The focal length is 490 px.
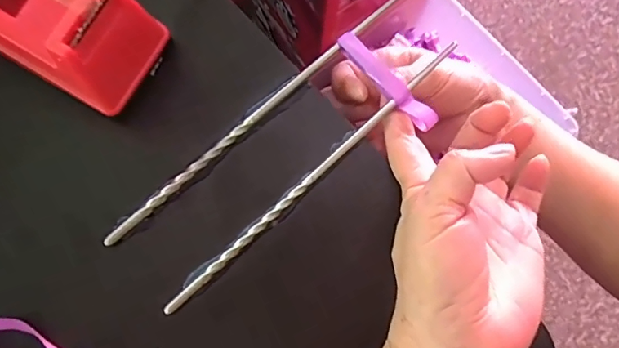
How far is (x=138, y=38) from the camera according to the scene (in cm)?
25.8

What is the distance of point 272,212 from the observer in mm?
268

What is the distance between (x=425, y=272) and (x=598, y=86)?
110.9 centimetres

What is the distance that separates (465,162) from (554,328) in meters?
0.99

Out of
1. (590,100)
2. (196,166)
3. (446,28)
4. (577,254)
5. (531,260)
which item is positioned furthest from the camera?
(590,100)

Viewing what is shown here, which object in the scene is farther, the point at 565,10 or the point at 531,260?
the point at 565,10

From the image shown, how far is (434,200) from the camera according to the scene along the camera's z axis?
22.1cm

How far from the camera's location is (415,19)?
0.75 m

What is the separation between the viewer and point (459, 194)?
220 millimetres

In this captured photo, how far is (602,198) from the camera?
32.1 centimetres

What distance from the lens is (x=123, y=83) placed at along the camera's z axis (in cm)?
26.9

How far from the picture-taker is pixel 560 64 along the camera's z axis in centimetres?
111.6

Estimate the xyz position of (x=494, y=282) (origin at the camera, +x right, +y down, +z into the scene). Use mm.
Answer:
(86, 50, 227)

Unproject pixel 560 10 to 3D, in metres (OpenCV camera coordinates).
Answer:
(0.600, -0.391, 1.161)

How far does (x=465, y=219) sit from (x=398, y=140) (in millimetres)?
73

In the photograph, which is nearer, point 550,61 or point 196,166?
point 196,166

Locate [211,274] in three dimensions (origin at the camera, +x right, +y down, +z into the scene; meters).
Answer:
(-0.053, 0.054, 0.263)

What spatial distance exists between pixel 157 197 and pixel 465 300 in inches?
6.59

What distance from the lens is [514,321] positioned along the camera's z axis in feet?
0.72

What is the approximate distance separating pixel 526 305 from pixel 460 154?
0.250 ft

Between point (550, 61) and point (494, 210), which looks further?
point (550, 61)

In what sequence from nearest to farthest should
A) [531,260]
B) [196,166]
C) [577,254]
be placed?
[531,260] < [196,166] < [577,254]

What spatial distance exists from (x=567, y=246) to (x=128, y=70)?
1.019 ft
